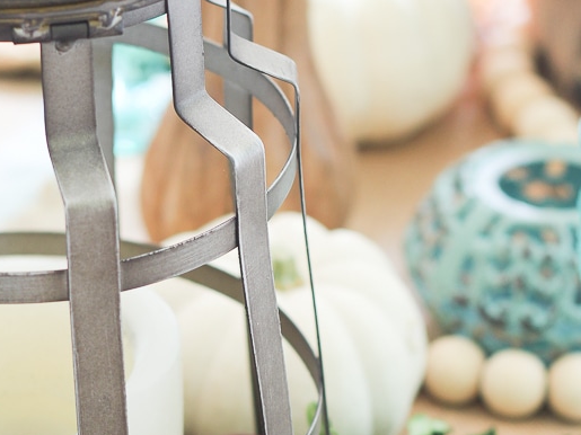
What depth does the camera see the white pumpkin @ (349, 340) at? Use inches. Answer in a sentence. The white pumpkin @ (349, 340) appears at a camera distance of 29.4 inches.
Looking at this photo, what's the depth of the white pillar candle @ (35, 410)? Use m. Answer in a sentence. The white pillar candle @ (35, 410) sits 0.685 metres from the camera.
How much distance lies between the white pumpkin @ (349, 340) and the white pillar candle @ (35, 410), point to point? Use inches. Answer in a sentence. The Euclidean distance from the white pumpkin @ (349, 340) to the white pillar candle @ (35, 410) measures 4.8 inches.
